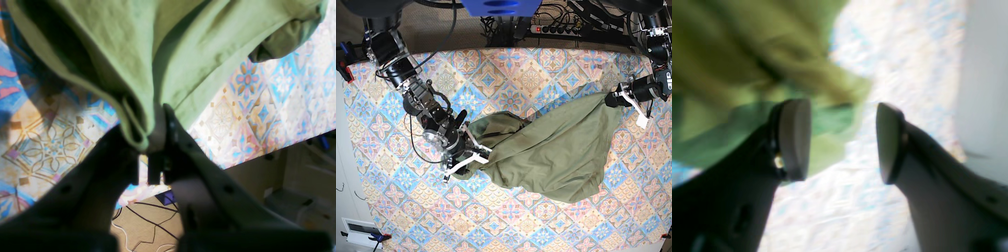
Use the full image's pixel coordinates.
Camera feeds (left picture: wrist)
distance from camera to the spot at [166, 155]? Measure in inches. The camera is 3.9 inches from the spot at [166, 155].
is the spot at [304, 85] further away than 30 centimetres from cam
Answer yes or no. Yes.
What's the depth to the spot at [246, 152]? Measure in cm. Estimated at 37.3 centimetres.
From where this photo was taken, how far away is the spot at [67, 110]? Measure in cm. I'd estimate 17.6 centimetres.
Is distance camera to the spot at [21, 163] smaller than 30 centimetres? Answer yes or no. Yes.
